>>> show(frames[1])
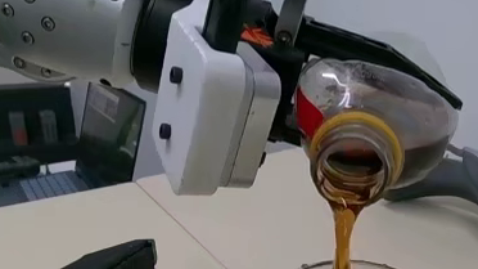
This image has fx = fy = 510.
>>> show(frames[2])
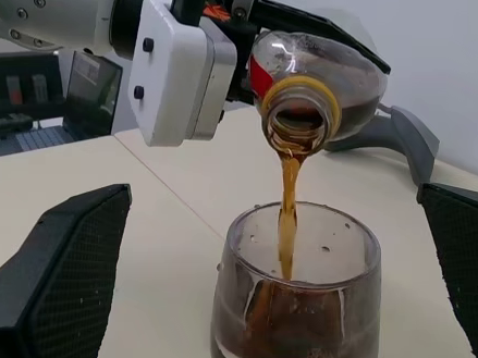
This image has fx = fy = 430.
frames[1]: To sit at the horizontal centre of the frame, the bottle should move left.
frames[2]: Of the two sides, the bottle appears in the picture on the right.
